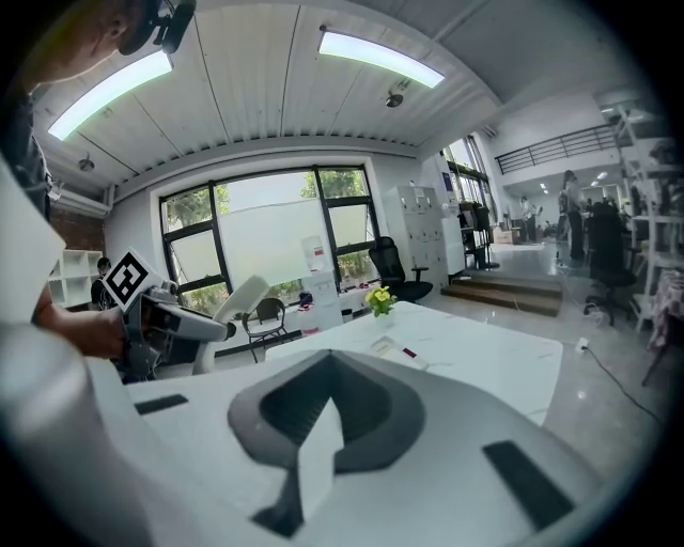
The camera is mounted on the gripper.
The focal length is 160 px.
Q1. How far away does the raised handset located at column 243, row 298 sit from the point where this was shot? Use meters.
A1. 0.217 meters from the camera.

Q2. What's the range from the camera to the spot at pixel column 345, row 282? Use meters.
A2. Estimated at 2.780 meters.

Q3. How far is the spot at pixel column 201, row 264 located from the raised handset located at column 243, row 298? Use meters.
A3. Around 2.646 meters.

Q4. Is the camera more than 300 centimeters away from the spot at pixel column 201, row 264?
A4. No.

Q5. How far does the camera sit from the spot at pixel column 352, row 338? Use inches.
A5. About 22.9 inches.

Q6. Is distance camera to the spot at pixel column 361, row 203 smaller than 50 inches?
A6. No.

